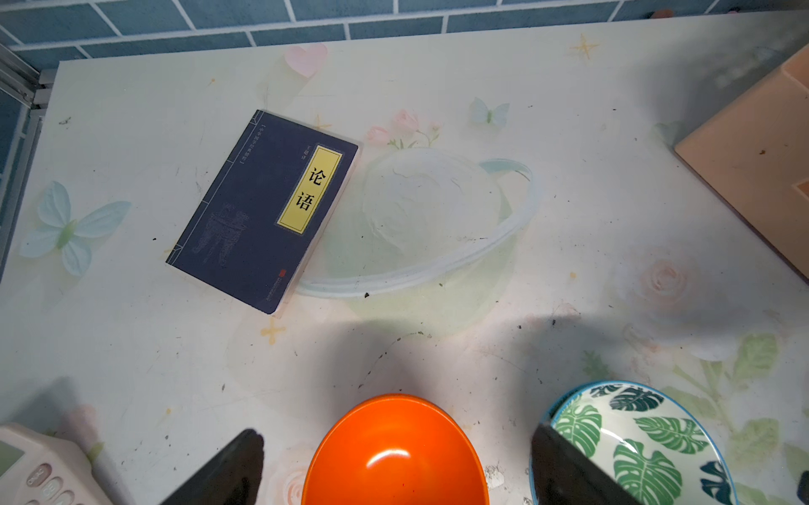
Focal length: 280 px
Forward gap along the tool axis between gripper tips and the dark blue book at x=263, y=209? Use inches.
Roughly 8.6 inches

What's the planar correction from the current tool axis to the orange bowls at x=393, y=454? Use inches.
Left: 0.1 inches, down: 5.5 inches

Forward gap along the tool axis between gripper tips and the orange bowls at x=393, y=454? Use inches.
Roughly 3.0 inches

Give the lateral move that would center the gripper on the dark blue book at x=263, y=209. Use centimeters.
Left: 13.5 centimeters

